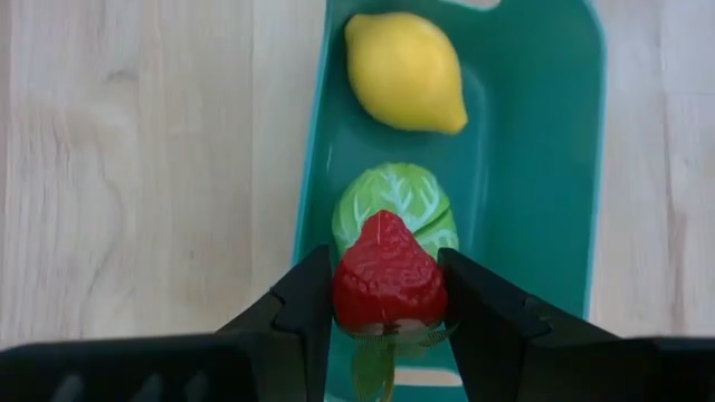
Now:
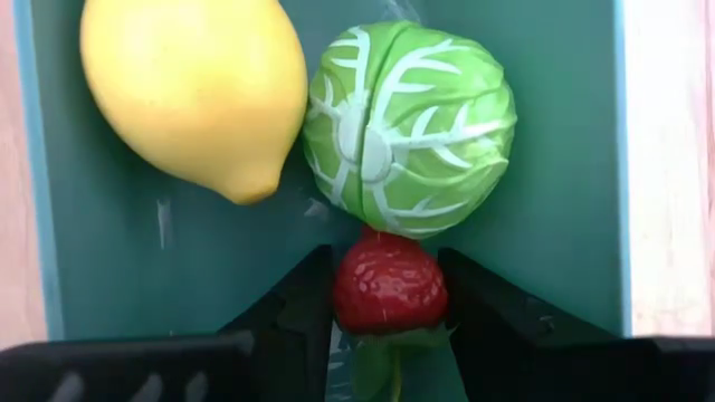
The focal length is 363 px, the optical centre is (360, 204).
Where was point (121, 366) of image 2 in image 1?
on the gripper
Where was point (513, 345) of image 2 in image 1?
on the gripper
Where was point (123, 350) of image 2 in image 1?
on the gripper
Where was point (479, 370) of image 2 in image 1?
on the gripper
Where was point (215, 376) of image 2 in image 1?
on the gripper
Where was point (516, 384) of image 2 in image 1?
on the gripper
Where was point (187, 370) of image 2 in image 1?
on the gripper
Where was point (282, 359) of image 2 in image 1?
on the gripper
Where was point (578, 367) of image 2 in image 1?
on the gripper
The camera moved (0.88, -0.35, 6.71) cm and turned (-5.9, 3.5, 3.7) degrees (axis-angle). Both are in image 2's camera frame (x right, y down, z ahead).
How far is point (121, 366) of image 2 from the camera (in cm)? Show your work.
In image 1: it moves with the camera, so can't triangulate
Estimated depth: about 3.5 cm
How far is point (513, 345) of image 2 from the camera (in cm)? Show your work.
In image 1: it moves with the camera, so can't triangulate
Estimated depth: about 6.3 cm
